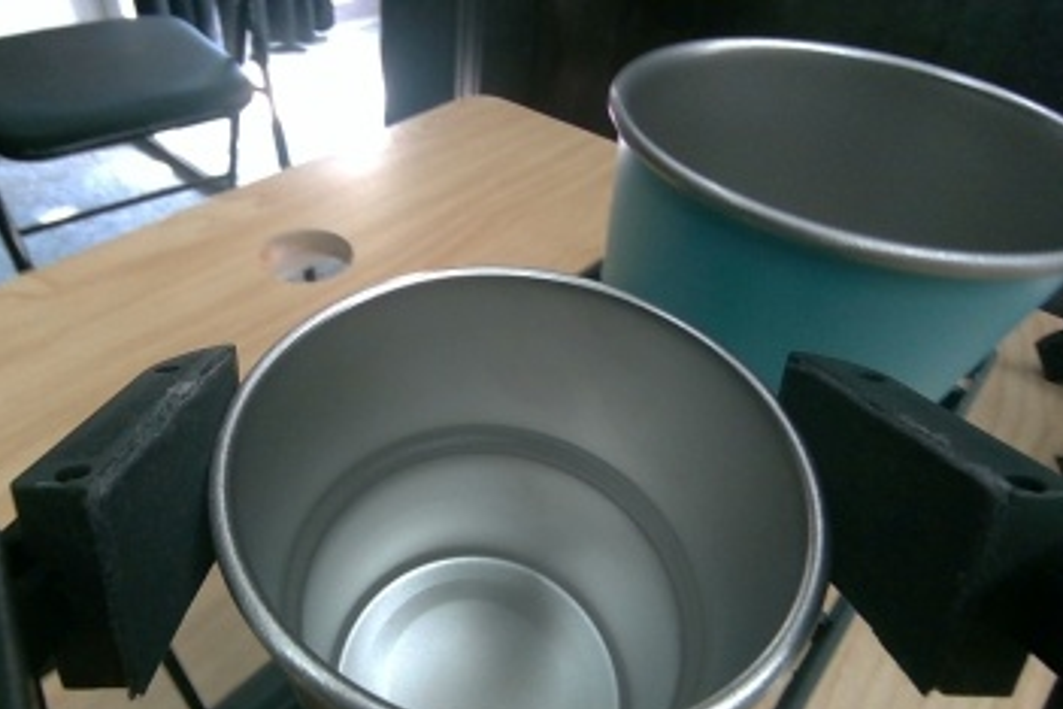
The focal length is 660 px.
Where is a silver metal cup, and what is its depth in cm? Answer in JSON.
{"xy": [516, 513], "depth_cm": 12.9}
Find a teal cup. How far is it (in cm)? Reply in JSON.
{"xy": [773, 274], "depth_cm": 10.1}
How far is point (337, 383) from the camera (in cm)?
9.8
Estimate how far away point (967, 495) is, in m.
0.066
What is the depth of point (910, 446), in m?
0.072
